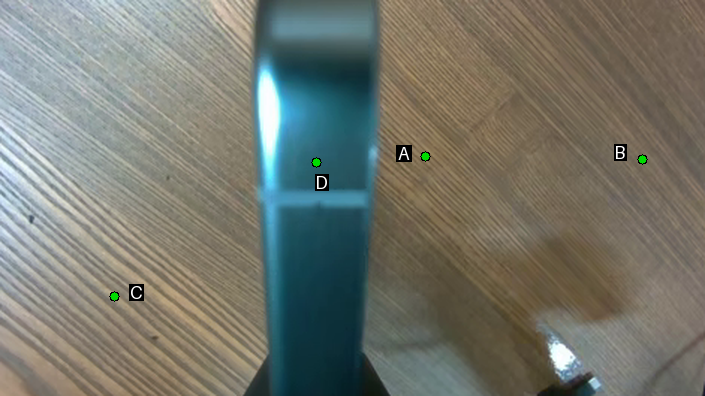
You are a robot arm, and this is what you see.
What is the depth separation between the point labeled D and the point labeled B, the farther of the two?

28.7 cm.

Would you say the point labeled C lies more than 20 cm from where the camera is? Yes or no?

Yes.

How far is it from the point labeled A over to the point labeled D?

26.6 cm.

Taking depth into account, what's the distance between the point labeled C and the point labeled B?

35.2 cm.

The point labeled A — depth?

30.4 cm.

